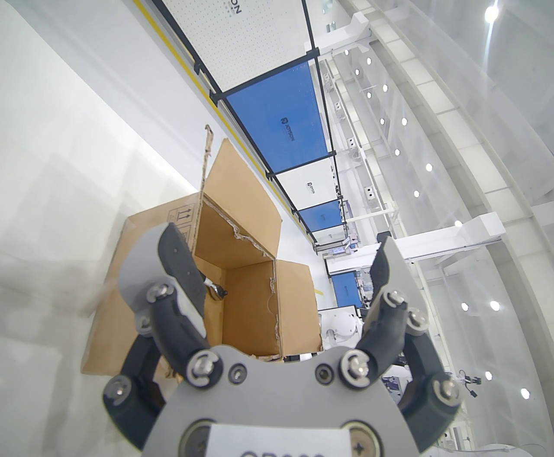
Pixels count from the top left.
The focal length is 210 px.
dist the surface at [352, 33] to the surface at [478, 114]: 3.8 m
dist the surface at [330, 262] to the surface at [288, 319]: 6.4 m
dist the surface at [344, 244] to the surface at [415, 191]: 2.8 m
